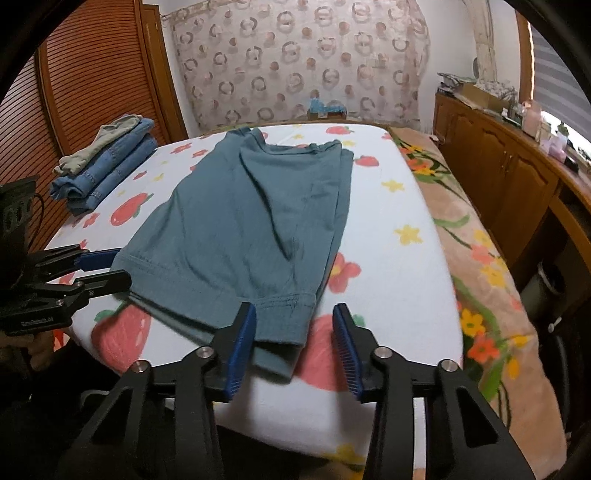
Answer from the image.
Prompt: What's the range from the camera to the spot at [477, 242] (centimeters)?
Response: It's about 50.3 centimeters away.

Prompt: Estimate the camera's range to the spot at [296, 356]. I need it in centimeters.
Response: Somewhere near 12.6 centimeters.

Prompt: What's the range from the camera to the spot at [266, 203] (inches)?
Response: Somewhere near 9.1 inches.

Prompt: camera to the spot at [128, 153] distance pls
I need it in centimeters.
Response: Looks like 39.7 centimeters.

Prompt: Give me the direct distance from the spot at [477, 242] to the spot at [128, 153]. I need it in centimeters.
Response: 92.7 centimeters or so.

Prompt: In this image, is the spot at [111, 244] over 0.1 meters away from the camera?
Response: Yes.

